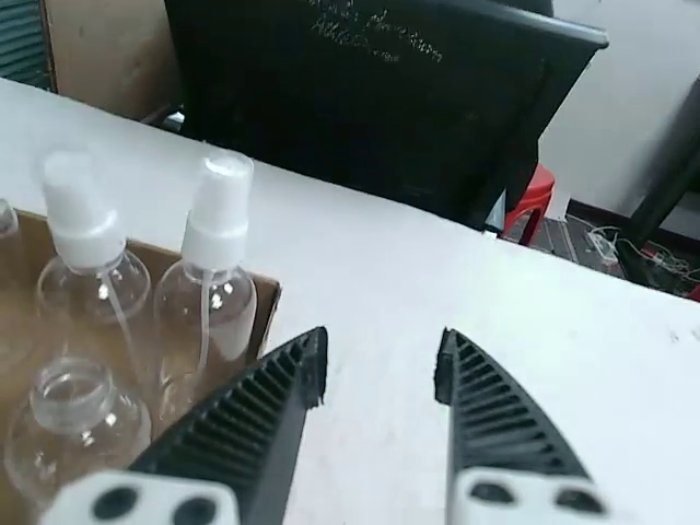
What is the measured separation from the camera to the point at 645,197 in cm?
205.6

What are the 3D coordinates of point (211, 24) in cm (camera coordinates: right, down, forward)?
(-16.1, -26.1, 54.3)

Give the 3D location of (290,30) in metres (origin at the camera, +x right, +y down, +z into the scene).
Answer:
(-0.071, -0.245, 0.520)

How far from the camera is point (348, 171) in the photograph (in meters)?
0.635

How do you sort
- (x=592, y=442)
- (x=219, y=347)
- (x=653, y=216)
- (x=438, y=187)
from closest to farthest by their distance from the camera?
(x=219, y=347)
(x=592, y=442)
(x=438, y=187)
(x=653, y=216)

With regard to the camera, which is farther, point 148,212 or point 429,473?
point 148,212

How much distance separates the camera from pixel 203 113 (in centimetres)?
64.7

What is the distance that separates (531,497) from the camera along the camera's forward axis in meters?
0.074

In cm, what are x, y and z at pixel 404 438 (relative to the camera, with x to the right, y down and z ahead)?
(2.8, 10.5, 29.6)

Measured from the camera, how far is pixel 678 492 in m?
0.325

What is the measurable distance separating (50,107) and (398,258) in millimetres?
364

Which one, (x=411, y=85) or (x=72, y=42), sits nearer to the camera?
(x=411, y=85)

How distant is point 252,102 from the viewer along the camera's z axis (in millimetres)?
605

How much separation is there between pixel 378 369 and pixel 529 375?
12.1cm

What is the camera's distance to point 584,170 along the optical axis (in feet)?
6.854

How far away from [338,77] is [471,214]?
0.805 ft

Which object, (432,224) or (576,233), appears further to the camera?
(576,233)

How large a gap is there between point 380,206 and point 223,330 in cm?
31.7

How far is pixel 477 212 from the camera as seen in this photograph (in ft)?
2.119

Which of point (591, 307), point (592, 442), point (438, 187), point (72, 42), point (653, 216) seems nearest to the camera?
point (592, 442)

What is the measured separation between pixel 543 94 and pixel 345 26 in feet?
0.700

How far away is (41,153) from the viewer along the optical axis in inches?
16.44

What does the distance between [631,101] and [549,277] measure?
5.740 feet
